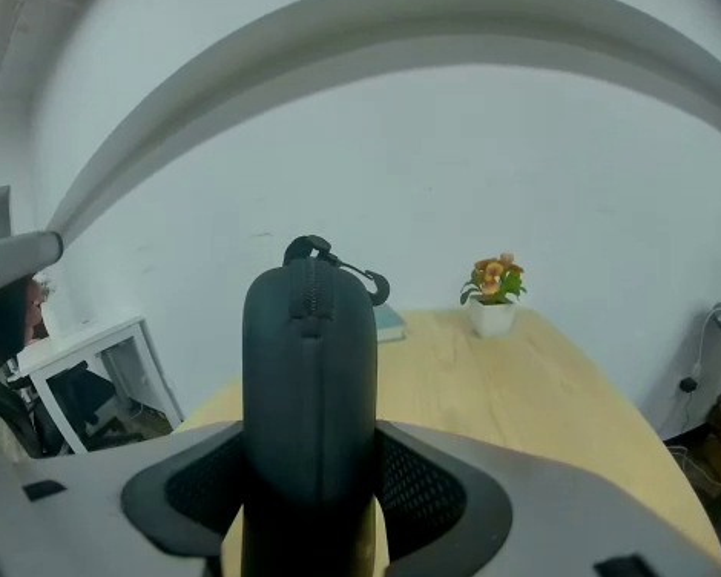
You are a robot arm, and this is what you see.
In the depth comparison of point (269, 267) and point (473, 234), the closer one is point (473, 234).
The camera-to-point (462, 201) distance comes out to twenty-one inches.
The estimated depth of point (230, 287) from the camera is twenty-six inches.
